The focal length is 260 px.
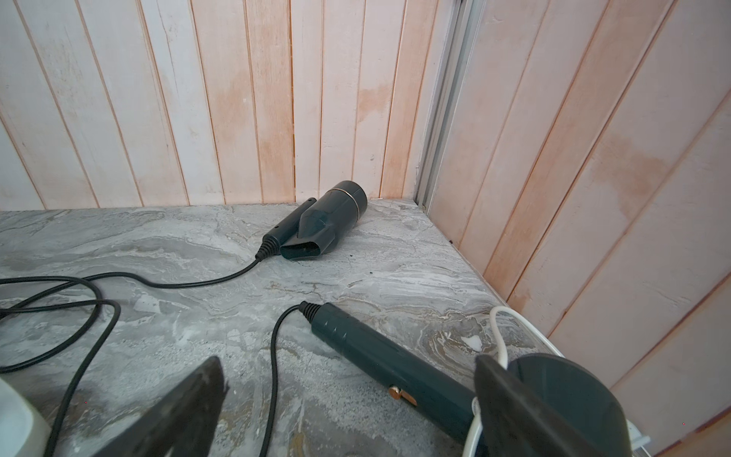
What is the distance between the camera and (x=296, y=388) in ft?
0.751

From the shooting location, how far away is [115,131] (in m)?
0.416

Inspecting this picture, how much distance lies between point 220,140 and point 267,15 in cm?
19.9

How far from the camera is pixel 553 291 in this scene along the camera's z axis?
32.0 centimetres

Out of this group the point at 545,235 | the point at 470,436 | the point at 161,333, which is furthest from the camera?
the point at 545,235

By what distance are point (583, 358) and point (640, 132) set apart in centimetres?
22.6

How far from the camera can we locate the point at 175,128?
0.431 metres

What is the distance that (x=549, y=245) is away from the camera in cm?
32.2

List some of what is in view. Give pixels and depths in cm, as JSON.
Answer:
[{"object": "dark dryer", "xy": [573, 398], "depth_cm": 17.7}]

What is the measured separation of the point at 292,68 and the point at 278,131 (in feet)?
0.326

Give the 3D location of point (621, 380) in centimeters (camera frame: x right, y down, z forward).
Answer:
(27.3, 14.5, 25.6)

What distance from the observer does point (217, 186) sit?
0.489 meters

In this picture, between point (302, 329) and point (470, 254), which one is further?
point (470, 254)

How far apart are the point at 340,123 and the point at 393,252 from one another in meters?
0.245

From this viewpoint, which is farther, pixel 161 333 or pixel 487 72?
pixel 487 72

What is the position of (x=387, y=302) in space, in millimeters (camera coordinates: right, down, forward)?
(46, 90, 318)

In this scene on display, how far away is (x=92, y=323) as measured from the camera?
266 millimetres

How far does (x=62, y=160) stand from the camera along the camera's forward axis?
16.50 inches
